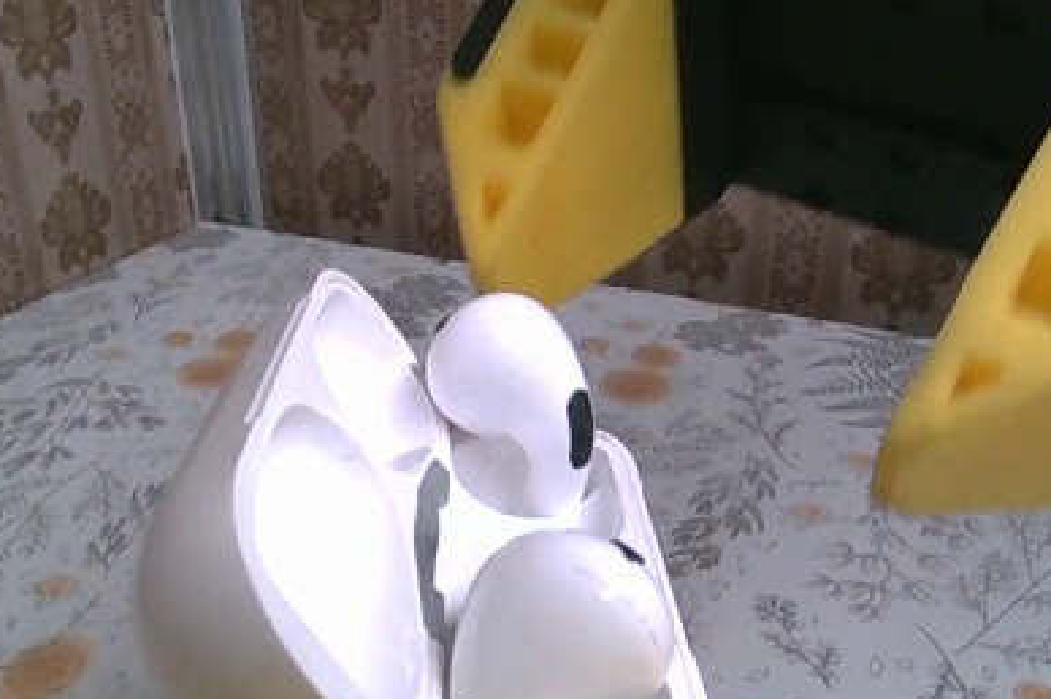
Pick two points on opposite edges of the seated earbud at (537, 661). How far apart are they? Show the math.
Physical size ~ 1.4 cm
Edge pixels: (453, 641), (655, 691)
Apparent size = sqrt((655 - 453)**2 + (691 - 641)**2) = 208 px
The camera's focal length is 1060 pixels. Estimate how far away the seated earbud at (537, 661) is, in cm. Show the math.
Depth = focal length * physical size / apparent size = 1060 * 1.4 / 208 = 7.1 cm
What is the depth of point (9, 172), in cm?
69.8
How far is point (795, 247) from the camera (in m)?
0.723
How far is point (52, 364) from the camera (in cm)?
60.7
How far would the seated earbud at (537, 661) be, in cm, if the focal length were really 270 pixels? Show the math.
Depth = focal length * physical size / apparent size = 270 * 1.4 / 208 = 1.8 cm
